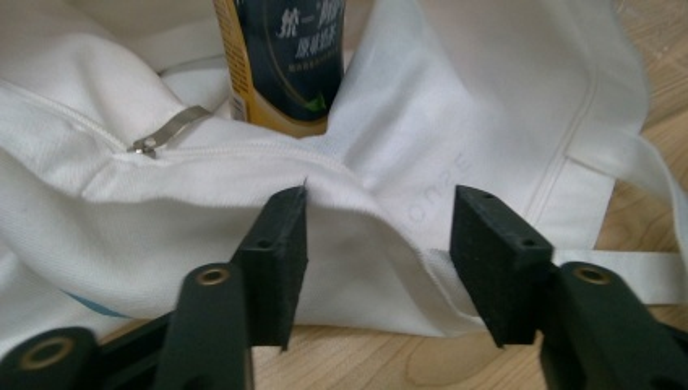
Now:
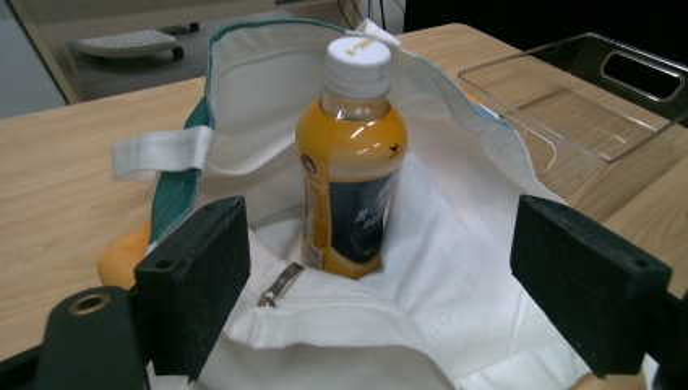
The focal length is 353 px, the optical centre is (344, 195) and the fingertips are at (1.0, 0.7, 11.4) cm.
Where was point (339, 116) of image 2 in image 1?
out of view
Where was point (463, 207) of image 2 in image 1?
[469, 68]
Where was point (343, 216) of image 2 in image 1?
[259, 25]
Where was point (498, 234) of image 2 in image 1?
[515, 112]
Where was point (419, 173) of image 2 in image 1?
[407, 2]
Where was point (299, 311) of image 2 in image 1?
[185, 161]
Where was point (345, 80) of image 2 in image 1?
out of view
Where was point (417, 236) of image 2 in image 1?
[387, 89]
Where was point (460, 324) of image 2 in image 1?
[437, 222]
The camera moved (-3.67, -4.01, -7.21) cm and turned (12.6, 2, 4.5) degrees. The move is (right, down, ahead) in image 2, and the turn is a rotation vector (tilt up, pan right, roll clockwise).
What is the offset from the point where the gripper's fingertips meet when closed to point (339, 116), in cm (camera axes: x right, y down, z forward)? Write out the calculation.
Same point in image 1: out of view, so can't triangulate
Depth by eye ≈ 16.7 cm
Right of the camera = (x - centre x) * depth / focal length = (339 - 344) * 16.7 / 353 = -0.2 cm
Down from the camera = (y - centre y) * depth / focal length = (116 - 195) * 16.7 / 353 = -3.7 cm
Offset = (right, down, depth) - fingertips = (-0.2, -3.7, 16.7) - (1.0, 0.7, 11.4) = (-1.2, -4.4, 5.3) cm
Would the fingertips close on that exact spot? no
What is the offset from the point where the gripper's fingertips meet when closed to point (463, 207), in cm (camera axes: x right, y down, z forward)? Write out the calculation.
Same point in image 1: (469, 68)
Lens distortion: small
Corrected for the turn = (469, 68) rotated by (-12.6, -2, -4.5) degrees = (442, 143)
Disparity in y = 143 - 207 = -64 px
Pixels from centre = 143 - 195 = -52 px
Depth = (focal length * move down - pixels from centre * move ahead) / disparity = (353 * (-4.01) - (-52) * (-7.21)) / (-64) = (-1415.53 - 374.92) / (-64) = -1790.45 / (-64) = 28.0 cm
Right of the camera = (x - centre x) * depth / focal length = (463 - 344) * 28.0 / 353 = 9.4 cm
Down from the camera = (y - centre y) * depth / focal length = (207 - 195) * 28.0 / 353 = 1.0 cm
Offset = (right, down, depth) - fingertips = (9.4, 1.0, 28.0) - (1.0, 0.7, 11.4) = (8.4, 0.3, 16.6) cm
Would the fingertips close on that exact spot? no
